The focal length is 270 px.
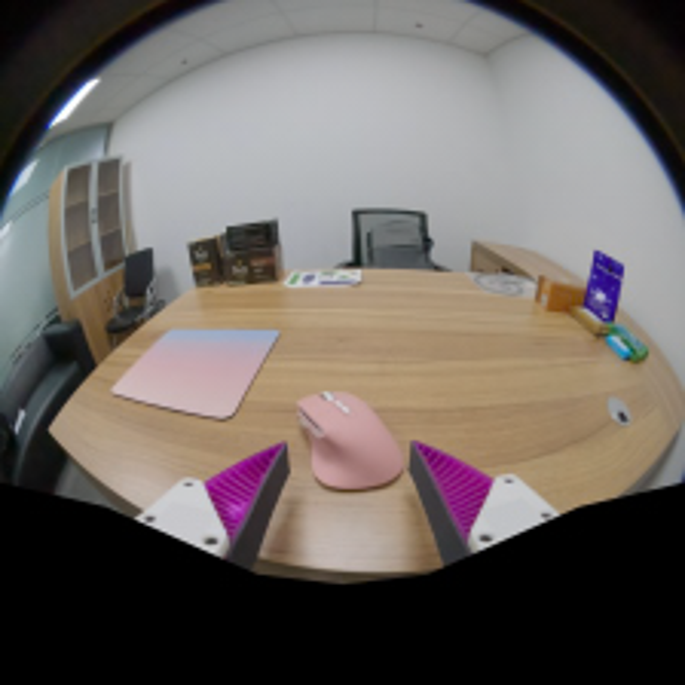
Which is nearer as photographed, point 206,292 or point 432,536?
point 432,536

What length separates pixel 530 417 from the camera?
0.825 ft

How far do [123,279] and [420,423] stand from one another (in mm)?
2603

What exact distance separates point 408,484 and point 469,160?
1.964 m

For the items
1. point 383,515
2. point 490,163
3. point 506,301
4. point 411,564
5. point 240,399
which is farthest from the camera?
point 490,163

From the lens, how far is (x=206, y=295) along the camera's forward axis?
0.662 m

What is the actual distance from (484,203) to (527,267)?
3.052 feet

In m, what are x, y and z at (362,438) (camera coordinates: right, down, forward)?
(0.017, 0.084, 0.220)

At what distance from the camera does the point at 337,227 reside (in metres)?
1.732

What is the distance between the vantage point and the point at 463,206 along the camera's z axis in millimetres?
1540

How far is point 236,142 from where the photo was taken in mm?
1418

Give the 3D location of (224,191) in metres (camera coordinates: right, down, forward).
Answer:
(-0.885, -1.129, 1.626)

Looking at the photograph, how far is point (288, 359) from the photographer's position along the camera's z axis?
38.3 centimetres

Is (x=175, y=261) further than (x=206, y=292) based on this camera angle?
Yes

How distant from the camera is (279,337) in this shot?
0.438 m

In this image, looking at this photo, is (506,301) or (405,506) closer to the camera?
(405,506)

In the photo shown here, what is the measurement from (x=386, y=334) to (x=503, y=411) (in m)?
0.225

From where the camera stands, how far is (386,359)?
0.373 metres

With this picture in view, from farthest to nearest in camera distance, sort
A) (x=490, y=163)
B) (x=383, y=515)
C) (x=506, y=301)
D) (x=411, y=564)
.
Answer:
(x=490, y=163) → (x=506, y=301) → (x=383, y=515) → (x=411, y=564)

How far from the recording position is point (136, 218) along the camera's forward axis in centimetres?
171.1

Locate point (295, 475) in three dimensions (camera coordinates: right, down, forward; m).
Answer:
(-0.043, 0.121, 0.218)

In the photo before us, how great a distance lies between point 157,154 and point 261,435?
8.475ft

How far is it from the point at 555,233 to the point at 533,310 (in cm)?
112.7
